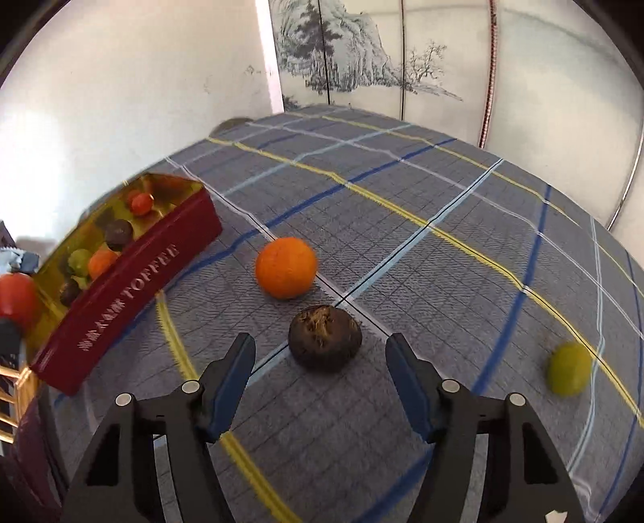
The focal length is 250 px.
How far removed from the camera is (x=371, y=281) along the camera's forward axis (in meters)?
0.170

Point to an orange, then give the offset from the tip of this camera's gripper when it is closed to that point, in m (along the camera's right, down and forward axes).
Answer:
(286, 268), offset (-0.022, -0.039, 0.022)

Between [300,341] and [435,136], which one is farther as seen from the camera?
[435,136]

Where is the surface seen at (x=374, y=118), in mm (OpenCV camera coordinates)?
(120, -343, 465)

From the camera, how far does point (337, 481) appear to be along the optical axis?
3.48 inches

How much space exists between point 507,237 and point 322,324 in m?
0.206

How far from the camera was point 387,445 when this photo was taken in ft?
0.324

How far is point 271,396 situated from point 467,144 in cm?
50.5

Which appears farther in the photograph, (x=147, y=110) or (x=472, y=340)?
(x=147, y=110)

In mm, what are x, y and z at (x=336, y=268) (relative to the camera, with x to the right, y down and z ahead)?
(12, -3, 180)

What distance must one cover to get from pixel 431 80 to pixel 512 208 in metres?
0.801

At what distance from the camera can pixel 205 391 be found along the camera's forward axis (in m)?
0.066

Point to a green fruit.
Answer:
[568, 369]

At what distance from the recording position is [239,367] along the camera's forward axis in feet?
0.275

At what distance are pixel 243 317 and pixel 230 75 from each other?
5.903 feet

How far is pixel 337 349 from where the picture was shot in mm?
118

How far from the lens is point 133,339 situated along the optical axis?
5.78 inches

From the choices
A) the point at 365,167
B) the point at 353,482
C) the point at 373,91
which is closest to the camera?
the point at 353,482

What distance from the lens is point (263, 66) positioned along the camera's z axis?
127.7 centimetres

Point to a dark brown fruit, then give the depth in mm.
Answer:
(324, 337), 120 mm
